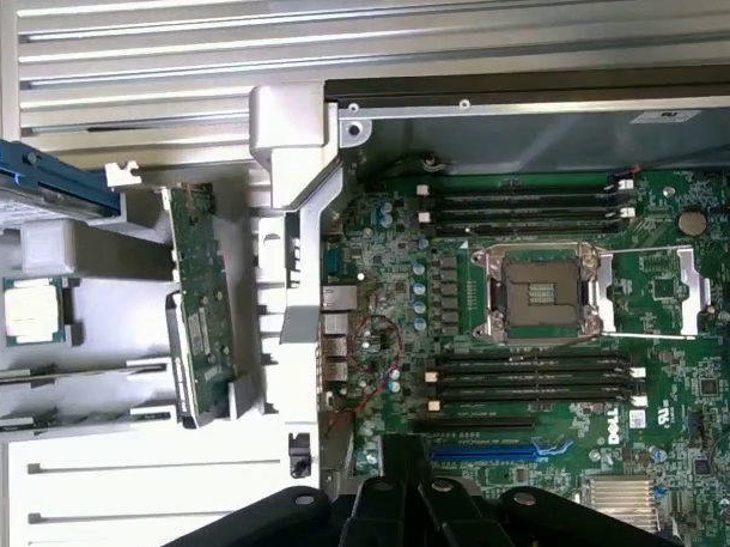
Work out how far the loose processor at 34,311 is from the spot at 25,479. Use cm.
About 14.1 cm.
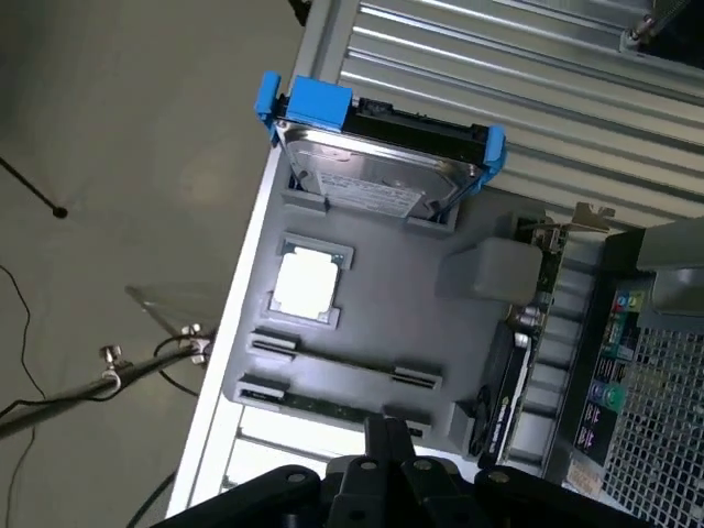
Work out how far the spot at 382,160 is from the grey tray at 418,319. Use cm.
About 16.6 cm.
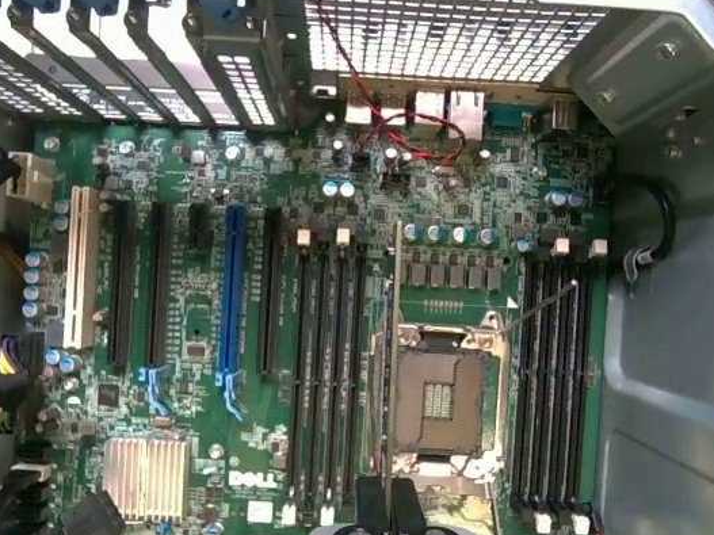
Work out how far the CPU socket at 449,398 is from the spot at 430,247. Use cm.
About 8.5 cm.
